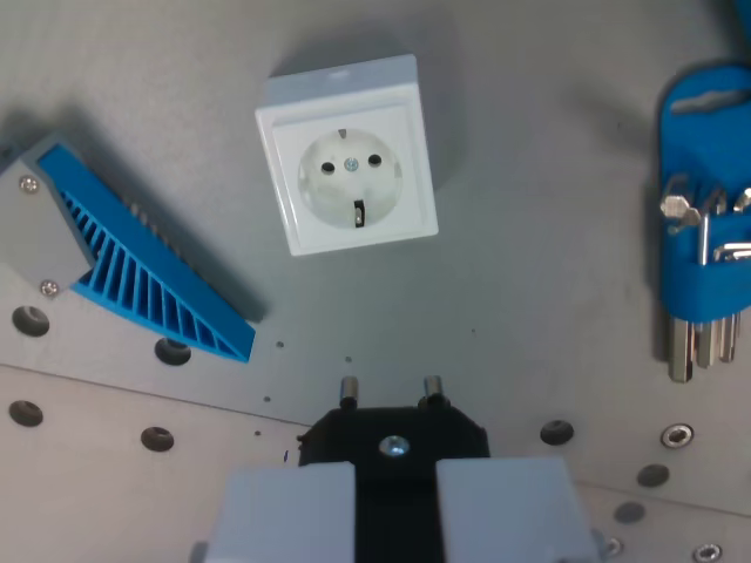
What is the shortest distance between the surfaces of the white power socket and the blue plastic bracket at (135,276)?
Roughly 0.058m.
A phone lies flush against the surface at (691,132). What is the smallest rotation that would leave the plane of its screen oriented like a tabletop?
Roughly 8°.
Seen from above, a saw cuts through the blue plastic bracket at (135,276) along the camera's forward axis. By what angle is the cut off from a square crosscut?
Roughly 53°.
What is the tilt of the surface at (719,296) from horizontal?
Roughly 11°.
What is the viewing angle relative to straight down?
Roughly 29°.
